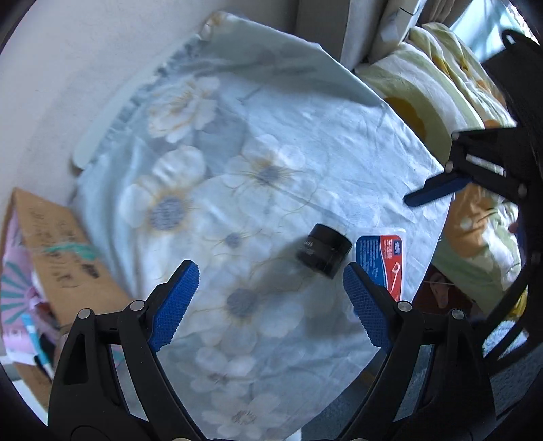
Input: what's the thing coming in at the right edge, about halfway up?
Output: A black, gripper-like device with ridged parts
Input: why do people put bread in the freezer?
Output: Freezing slows mould and staling, so the bread keeps for longer.
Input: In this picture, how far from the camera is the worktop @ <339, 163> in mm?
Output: 207
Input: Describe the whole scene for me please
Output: A table with a grey-blue floral cloth is seen from above, with black gripper fingers reaching in from the bottom and another black gripper-like device at the right. A small black cylindrical item and a flat red pack with a white picture sit on the cloth. A brown open box is at the left edge, and greenish patterned fabric shows at the upper right.
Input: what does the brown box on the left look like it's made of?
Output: It looks like it's made of cardboard.
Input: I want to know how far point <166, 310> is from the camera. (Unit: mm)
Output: 74
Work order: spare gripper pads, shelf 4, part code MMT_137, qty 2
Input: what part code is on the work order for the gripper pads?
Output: The part code is MMT_137.
